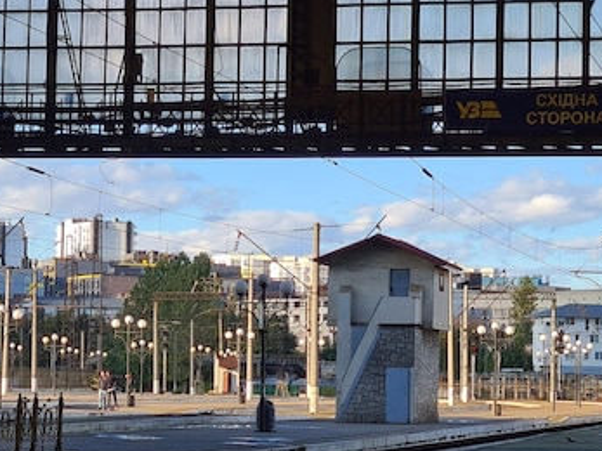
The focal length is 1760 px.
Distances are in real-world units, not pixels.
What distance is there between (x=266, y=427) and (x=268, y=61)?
9736mm

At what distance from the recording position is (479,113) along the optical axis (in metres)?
38.5

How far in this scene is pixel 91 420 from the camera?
46.2 metres

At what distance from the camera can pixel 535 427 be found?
188ft

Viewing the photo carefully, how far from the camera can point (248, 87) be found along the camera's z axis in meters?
41.0

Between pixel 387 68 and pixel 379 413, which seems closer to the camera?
pixel 387 68

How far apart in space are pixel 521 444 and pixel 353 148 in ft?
27.3

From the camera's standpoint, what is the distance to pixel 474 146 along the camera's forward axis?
3858 cm

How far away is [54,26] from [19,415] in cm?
1376

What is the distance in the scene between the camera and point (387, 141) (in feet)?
128

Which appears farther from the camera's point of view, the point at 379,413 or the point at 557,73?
the point at 379,413

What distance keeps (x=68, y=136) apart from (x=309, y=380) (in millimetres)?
29050

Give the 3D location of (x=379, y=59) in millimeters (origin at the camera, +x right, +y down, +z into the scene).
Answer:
(1808, -3838, 40726)

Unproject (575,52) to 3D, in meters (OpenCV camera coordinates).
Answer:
(6.21, -3.92, 40.04)

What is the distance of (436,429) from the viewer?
47807 millimetres

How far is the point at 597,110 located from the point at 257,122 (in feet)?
24.8

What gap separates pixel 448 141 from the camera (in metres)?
38.7

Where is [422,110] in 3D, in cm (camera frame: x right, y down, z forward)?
(272, -258, 3942)

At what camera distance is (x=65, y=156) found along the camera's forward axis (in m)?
40.0

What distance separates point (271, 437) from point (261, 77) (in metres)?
8.41

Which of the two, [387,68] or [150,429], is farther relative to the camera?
[150,429]
